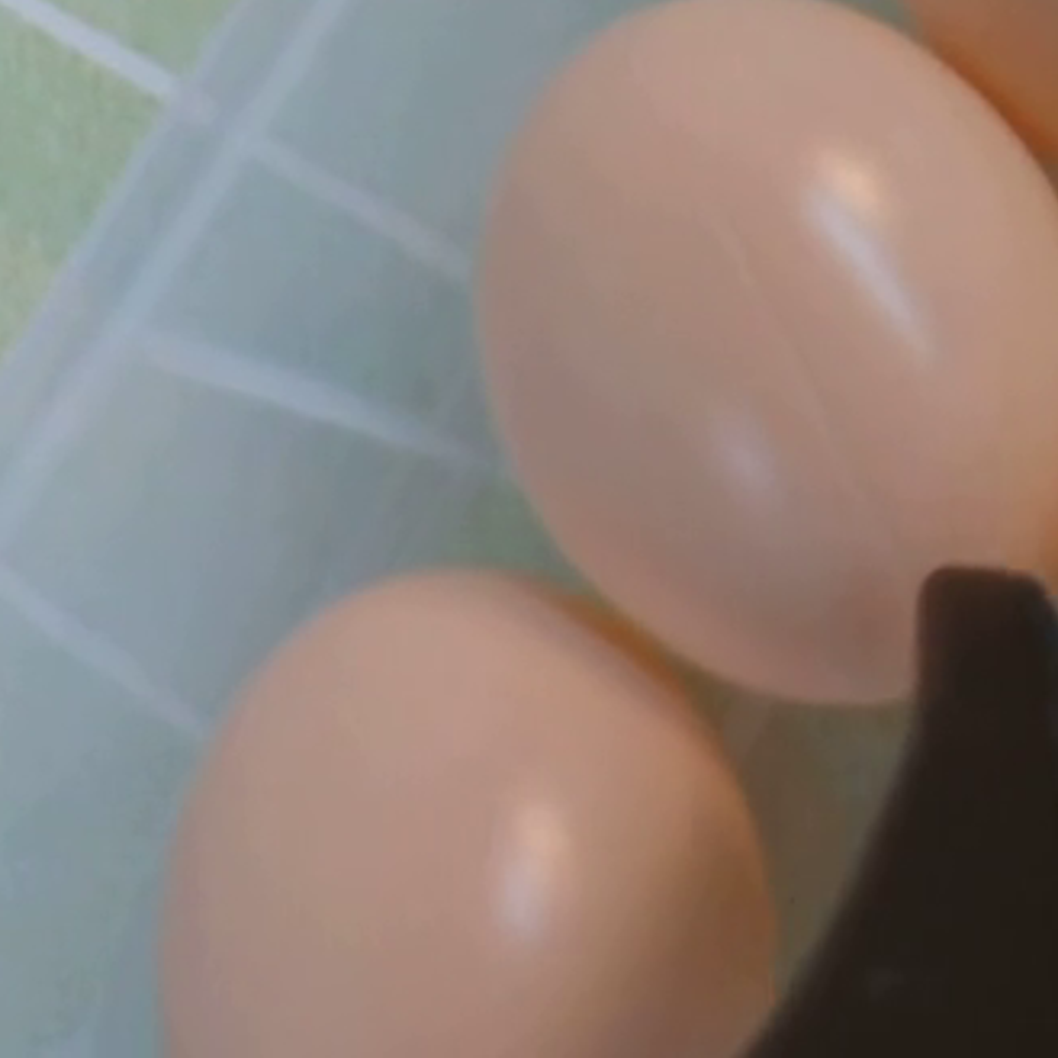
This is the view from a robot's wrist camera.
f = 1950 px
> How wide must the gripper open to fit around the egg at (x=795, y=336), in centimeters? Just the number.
4
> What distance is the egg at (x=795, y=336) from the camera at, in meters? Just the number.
0.12
